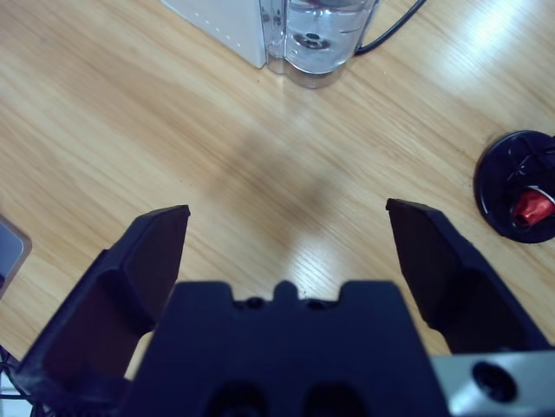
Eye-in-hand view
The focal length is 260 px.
Q: Under 10 cm from the camera, pixel (60, 292)?
A: Nope
Q: Under 60 cm from the camera, pixel (104, 89)?
A: Yep
Q: Under 40 cm from the camera, pixel (541, 287)?
A: Yep
Q: Under 49 cm from the camera, pixel (86, 217)?
A: Yep
Q: Under 30 cm from the camera, pixel (250, 268)?
A: Yep
Q: Under 40 cm from the camera, pixel (85, 253)?
A: Yep
